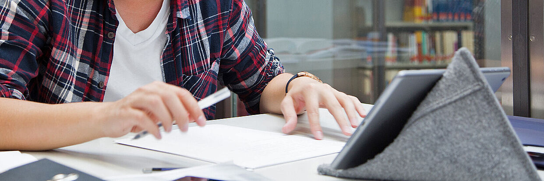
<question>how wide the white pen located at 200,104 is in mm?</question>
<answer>approximately 9 mm</answer>
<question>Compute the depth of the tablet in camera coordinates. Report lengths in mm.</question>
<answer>approximately 650 mm</answer>
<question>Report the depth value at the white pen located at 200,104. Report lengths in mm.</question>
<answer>approximately 702 mm</answer>
